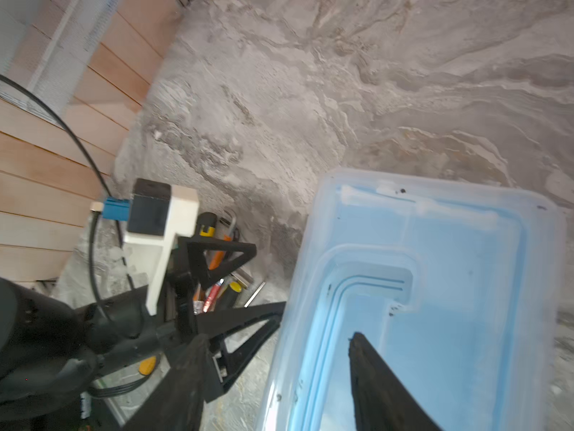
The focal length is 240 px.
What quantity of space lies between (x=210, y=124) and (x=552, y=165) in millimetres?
448

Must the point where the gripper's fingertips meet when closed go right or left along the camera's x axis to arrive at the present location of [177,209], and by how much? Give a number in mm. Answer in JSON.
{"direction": "left", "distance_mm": 73}

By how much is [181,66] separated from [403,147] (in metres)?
0.48

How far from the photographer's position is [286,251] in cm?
32.1

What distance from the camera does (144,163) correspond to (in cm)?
47.7

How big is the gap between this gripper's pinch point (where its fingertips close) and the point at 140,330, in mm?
144

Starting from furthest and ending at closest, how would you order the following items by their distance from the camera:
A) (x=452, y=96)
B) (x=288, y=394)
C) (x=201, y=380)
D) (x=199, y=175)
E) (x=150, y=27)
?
1. (x=150, y=27)
2. (x=199, y=175)
3. (x=452, y=96)
4. (x=288, y=394)
5. (x=201, y=380)

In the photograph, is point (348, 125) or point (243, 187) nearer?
point (348, 125)

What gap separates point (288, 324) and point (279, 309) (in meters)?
0.02

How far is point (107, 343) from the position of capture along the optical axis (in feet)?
0.58

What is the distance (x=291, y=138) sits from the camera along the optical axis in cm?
35.8

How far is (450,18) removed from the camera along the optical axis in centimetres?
30.9

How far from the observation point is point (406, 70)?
315mm

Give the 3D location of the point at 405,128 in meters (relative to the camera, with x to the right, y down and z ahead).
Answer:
(0.143, -0.100, 0.300)

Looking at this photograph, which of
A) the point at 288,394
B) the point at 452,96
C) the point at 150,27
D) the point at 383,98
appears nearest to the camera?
the point at 288,394

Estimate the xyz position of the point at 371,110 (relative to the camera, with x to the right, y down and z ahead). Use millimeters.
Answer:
(110, -130, 321)

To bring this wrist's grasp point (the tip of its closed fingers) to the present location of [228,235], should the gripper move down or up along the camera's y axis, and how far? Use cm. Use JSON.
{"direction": "up", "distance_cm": 2.2}

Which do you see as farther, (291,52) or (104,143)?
(104,143)

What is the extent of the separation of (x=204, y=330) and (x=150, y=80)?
26.08 inches

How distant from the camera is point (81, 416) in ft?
1.18

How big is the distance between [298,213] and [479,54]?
27.2 cm

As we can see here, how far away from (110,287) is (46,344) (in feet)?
1.15

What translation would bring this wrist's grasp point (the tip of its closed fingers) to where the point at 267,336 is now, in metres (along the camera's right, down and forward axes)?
(-0.010, 0.046, 0.109)

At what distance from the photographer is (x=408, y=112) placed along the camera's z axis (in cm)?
30.2

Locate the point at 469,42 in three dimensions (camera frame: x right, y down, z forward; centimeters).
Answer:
(21.5, -19.2, 29.5)

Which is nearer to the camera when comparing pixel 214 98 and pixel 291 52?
pixel 291 52

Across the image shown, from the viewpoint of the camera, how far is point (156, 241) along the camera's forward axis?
0.17m
